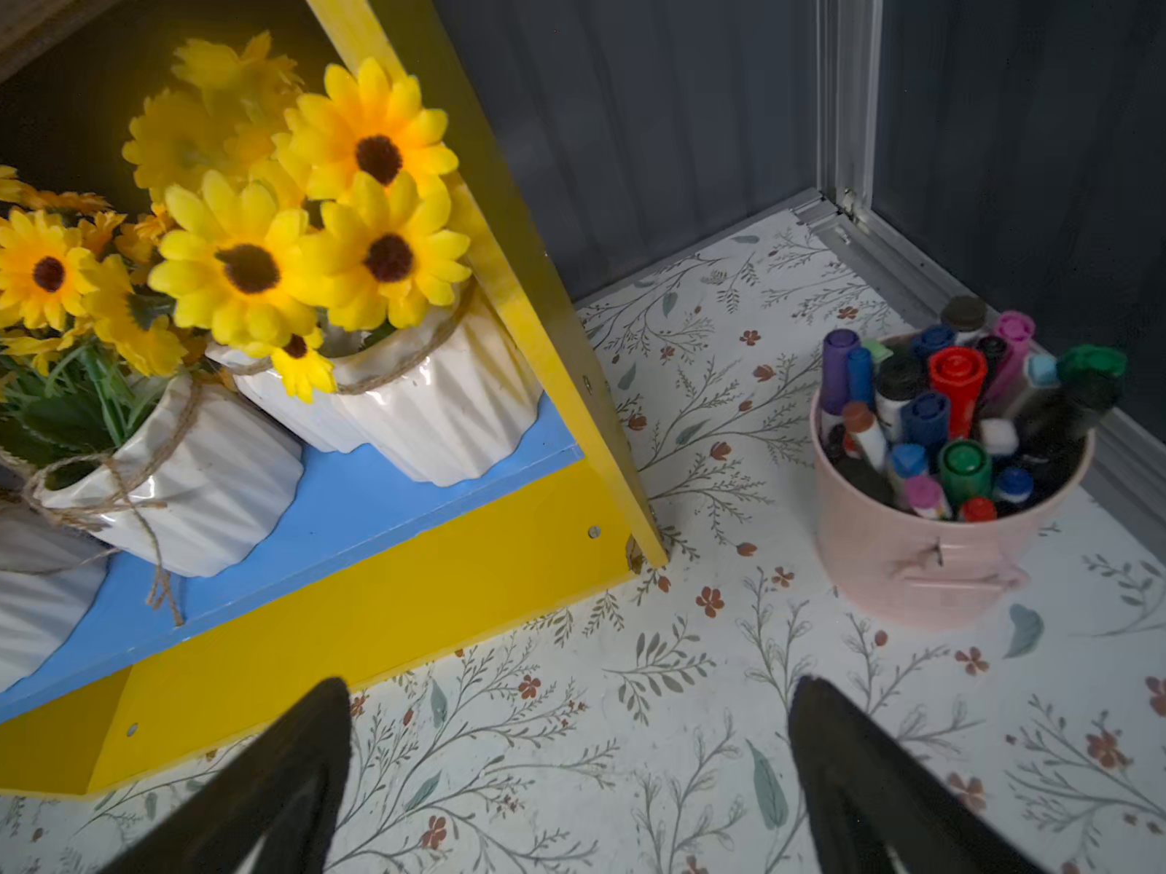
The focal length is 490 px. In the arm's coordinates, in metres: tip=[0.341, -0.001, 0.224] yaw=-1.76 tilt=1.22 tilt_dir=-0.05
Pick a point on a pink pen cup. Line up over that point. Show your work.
Pink pen cup: pixel (947, 546)
Going straight down, the gripper lands at: (735, 828)
Offset right in the picture ~ 0.108 m
Offset up in the picture ~ 0.070 m
Picture right, in the arm's axes = (cos(yaw), sin(yaw)) = (cos(-1.76), sin(-1.76)) = (-0.188, -0.982)
Picture up, in the arm's axes = (-sin(yaw), cos(yaw)) = (0.982, -0.188)
Move = offset right * picture right + offset up * picture up = 0.108 * (-0.188, -0.982) + 0.070 * (0.982, -0.188) = (0.048, -0.119) m
Target = tip + move = (0.341, -0.001) + (0.048, -0.119) = (0.389, -0.120) m
Distance to move = sqrt(0.048**2 + (-0.119)**2) = 0.128 m
Already lined up (within 0.02 m)? 0.128 >= 0.02, so no
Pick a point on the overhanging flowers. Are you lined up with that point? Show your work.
Overhanging flowers: pixel (242, 264)
Going straight down, the gripper lands at: (735, 828)
Offset right in the picture ~ -0.065 m
Offset up in the picture ~ 0.083 m
Picture right, in the arm's axes = (cos(yaw), sin(yaw)) = (cos(-1.76), sin(-1.76)) = (-0.188, -0.982)
Picture up, in the arm's axes = (-sin(yaw), cos(yaw)) = (0.982, -0.188)
Move = offset right * picture right + offset up * picture up = -0.065 * (-0.188, -0.982) + 0.083 * (0.982, -0.188) = (0.094, 0.048) m
Target = tip + move = (0.341, -0.001) + (0.094, 0.048) = (0.435, 0.047) m
Distance to move = sqrt(0.094**2 + 0.048**2) = 0.106 m
Lined up (within 0.02 m)? 0.106 >= 0.02, so no
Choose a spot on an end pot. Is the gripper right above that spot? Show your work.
End pot: pixel (433, 408)
Going straight down, the gripper lands at: (735, 828)
Offset right in the picture ~ -0.075 m
Offset up in the picture ~ 0.118 m
Picture right, in the arm's axes = (cos(yaw), sin(yaw)) = (cos(-1.76), sin(-1.76)) = (-0.188, -0.982)
Picture up, in the arm's axes = (-sin(yaw), cos(yaw)) = (0.982, -0.188)
Move = offset right * picture right + offset up * picture up = -0.075 * (-0.188, -0.982) + 0.118 * (0.982, -0.188) = (0.130, 0.051) m
Target = tip + move = (0.341, -0.001) + (0.130, 0.051) = (0.471, 0.050) m
Distance to move = sqrt(0.130**2 + 0.051**2) = 0.140 m
Lined up (within 0.02 m)? 0.140 >= 0.02, so no
